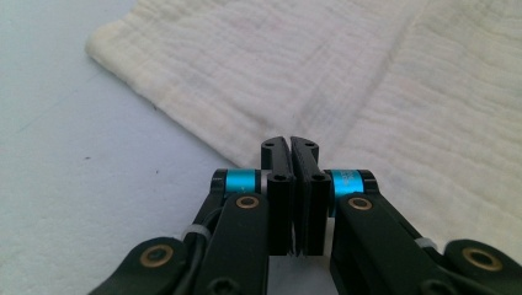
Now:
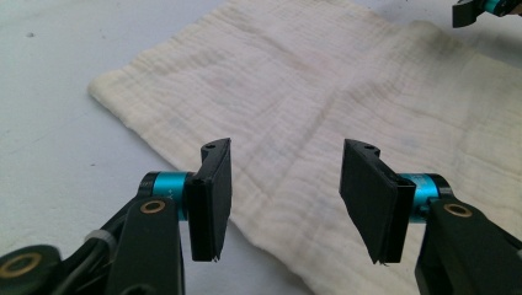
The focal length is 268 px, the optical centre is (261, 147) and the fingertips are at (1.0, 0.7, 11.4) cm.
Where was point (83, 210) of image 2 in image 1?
[78, 220]
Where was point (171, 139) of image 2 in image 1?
[194, 104]
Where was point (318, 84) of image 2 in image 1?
[379, 11]
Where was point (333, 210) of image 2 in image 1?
[414, 195]
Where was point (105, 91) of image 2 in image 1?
[106, 50]
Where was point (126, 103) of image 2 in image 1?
[132, 63]
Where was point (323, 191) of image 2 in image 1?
[398, 166]
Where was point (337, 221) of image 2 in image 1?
[422, 211]
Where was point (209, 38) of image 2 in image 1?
out of view
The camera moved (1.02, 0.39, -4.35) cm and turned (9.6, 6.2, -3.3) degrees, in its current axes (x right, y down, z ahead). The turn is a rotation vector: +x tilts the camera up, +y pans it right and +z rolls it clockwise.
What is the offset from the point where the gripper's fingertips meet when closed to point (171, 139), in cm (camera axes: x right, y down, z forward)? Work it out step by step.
Match in image 1: (194, 104)
Lens distortion: small
Without the rotation = (194, 104) rotated by (-9.6, -6.2, 3.3) degrees = (165, 144)
Disparity in x = 165 - 171 = -6 px, too small to triangulate
Depth by eye ~ 17.6 cm
Right of the camera = (x - centre x) * depth / focal length = (171 - 261) * 17.6 / 268 = -5.9 cm
Down from the camera = (y - centre y) * depth / focal length = (139 - 147) * 17.6 / 268 = -0.5 cm
From the fingertips = (right, down, depth) - fingertips = (-5.9, -0.5, 17.6) - (1.0, 0.7, 11.4) = (-6.9, -1.2, 6.2) cm
Between the fingers? no
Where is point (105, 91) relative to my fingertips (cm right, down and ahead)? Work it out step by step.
Match in image 1: (106, 50)
Lens distortion: small
Without the rotation = (106, 50) rotated by (-9.6, -6.2, 3.3) degrees = (78, 84)
Disparity in x = 78 - 105 = -27 px
Pixels from centre = 78 - 261 = -183 px
Depth = (focal length * move right - pixels from centre * move ahead) / disparity = (268 * 1.02 - (-183) * (-4.35)) / (-27) = (273.36 - 796.05) / (-27) = -522.69 / (-27) = 19.4 cm
Right of the camera = (x - centre x) * depth / focal length = (105 - 261) * 19.4 / 268 = -11.3 cm
Down from the camera = (y - centre y) * depth / focal length = (91 - 147) * 19.4 / 268 = -4.1 cm
From the fingertips = (right, down, depth) - fingertips = (-11.3, -4.1, 19.4) - (1.0, 0.7, 11.4) = (-12.3, -4.8, 8.0) cm
Between the fingers? no
